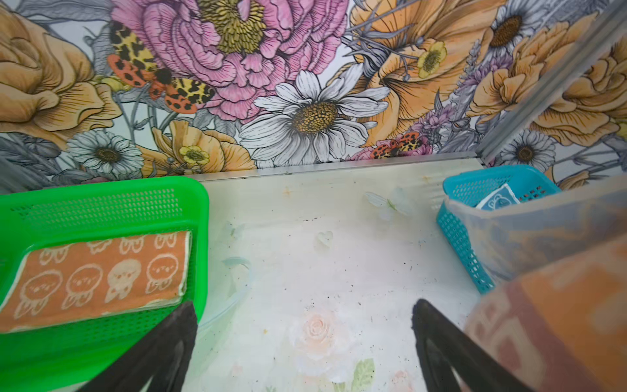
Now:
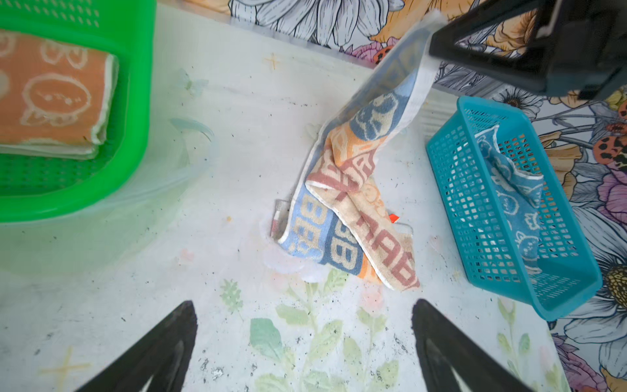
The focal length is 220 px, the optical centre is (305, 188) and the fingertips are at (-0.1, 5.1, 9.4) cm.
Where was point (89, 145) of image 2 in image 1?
[177, 297]
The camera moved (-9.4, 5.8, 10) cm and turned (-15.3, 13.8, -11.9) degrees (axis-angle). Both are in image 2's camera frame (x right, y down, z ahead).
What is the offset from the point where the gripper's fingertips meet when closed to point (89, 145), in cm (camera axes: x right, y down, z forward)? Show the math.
In image 1: (177, 297)
Lens distortion: small, but non-square pixels can throw off triangulation
Estimated depth ≈ 22.0 cm
Right of the camera ≈ -21.6 cm
Down from the camera ≈ -4.0 cm
From the fingertips = (right, down, depth) - fingertips = (-21.6, -4.0, 22.0) - (-0.1, 5.1, 9.4) = (-21.5, -9.1, 12.6) cm
Is that point where the fingertips would close? no
